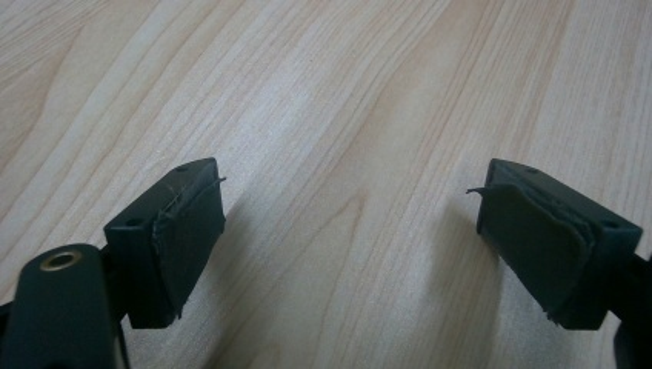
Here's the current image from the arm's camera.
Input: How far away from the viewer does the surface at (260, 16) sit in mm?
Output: about 141 millimeters
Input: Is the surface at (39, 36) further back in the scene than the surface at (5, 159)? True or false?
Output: true
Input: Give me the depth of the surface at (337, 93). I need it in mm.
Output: about 124 millimeters
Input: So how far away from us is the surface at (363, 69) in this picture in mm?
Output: about 129 millimeters
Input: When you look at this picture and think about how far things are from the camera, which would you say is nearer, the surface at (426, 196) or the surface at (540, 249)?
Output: the surface at (540, 249)
